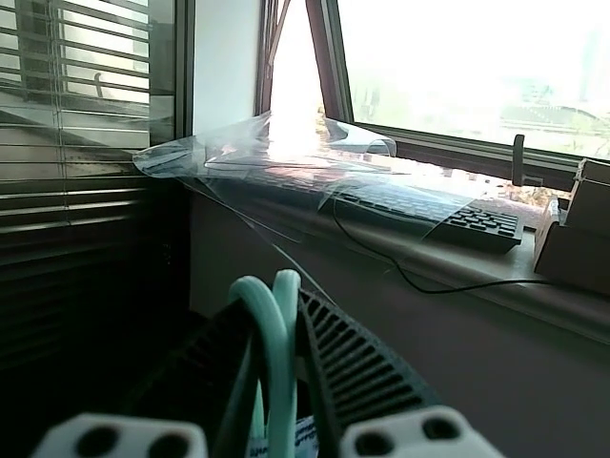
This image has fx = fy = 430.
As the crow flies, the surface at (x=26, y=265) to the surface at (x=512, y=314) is 25.9 inches.
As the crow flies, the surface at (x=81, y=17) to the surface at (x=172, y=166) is 10.2 inches.
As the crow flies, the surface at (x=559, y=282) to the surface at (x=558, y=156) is 22.1 inches.
